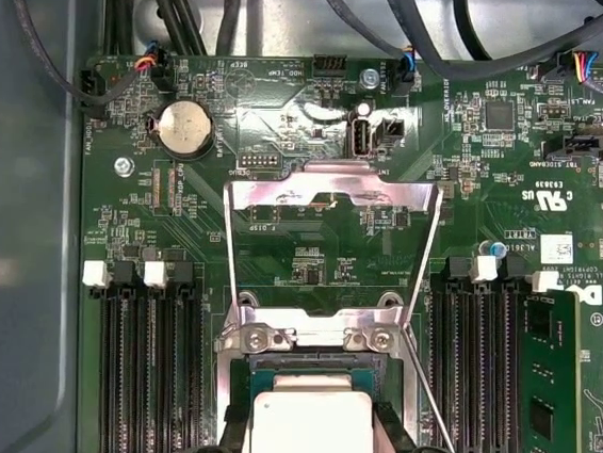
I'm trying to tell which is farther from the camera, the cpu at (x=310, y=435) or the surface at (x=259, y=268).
The surface at (x=259, y=268) is the more distant one.
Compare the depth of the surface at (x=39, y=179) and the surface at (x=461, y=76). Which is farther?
My answer is the surface at (x=461, y=76).
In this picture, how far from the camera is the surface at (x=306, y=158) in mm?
164mm, roughly.
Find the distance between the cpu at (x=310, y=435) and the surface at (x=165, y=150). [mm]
114mm
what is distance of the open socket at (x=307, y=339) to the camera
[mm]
Maybe 154mm.
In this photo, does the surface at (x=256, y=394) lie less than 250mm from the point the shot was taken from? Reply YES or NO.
YES
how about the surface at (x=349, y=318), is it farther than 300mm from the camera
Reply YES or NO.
NO
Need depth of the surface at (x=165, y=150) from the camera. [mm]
Approximately 160mm.
